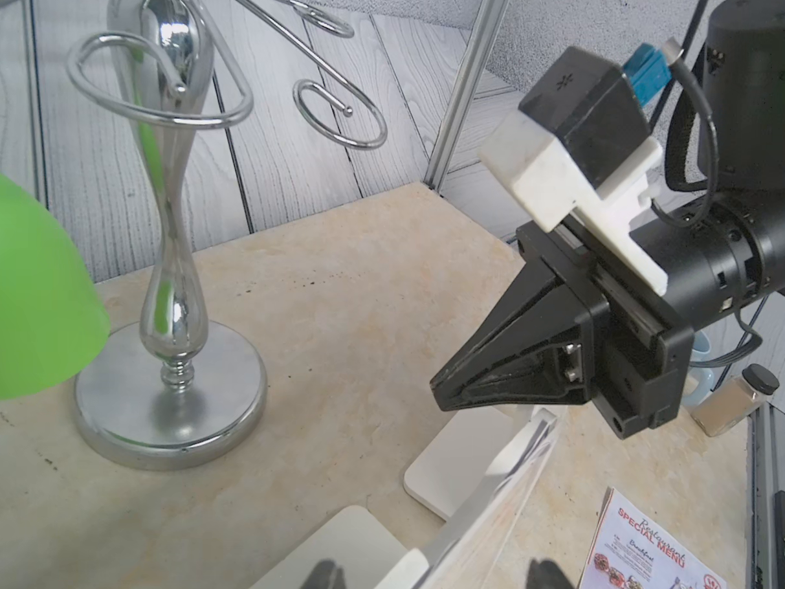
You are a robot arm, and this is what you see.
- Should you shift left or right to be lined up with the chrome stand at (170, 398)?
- Left
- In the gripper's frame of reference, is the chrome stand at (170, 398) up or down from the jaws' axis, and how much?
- 0.122 m down
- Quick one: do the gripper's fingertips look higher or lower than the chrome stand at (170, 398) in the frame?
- Lower
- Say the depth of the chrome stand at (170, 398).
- 0.357 m
